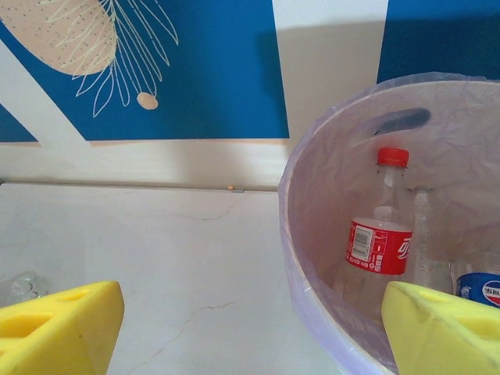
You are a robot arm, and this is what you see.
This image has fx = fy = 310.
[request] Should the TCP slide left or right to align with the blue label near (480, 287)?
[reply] Right.
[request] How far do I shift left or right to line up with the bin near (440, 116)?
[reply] 0.186 m to the right.
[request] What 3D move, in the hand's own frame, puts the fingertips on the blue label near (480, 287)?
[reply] 0.230 m to the right, 0.155 m down, 0.162 m forward.
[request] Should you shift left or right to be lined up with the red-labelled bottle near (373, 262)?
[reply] Right.
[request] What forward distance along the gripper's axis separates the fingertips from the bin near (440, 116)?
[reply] 0.233 m.
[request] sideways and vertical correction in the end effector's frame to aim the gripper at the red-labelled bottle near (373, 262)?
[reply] 0.124 m to the right, 0.135 m down.
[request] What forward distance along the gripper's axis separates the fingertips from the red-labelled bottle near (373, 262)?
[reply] 0.176 m.
